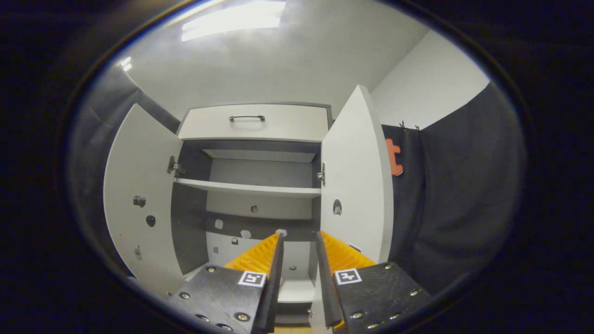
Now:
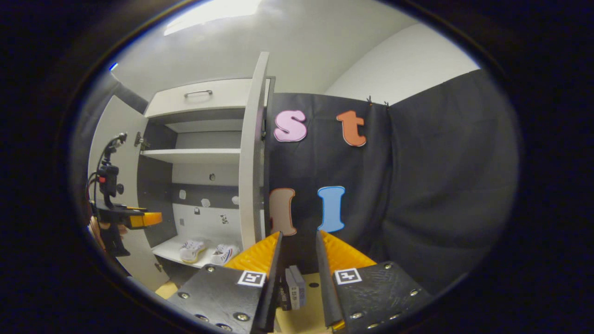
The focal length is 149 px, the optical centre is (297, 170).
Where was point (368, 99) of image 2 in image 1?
[401, 124]
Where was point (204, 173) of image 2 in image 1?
[245, 205]
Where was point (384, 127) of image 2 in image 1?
[418, 154]
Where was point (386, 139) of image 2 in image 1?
[420, 166]
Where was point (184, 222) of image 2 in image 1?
[218, 251]
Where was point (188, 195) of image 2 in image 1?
[225, 225]
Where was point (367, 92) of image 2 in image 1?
[398, 117]
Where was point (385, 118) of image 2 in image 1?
[418, 144]
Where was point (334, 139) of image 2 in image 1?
hidden
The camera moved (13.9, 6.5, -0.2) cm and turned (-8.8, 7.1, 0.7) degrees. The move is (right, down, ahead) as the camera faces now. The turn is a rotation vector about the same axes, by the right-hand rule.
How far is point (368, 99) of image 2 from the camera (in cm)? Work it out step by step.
Same point in image 1: (401, 124)
Lens distortion: too large to triangulate
Depth ≈ 94.0 cm
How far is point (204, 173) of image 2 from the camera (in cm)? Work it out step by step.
Same point in image 1: (245, 205)
Lens distortion: too large to triangulate
Depth ≈ 63.1 cm
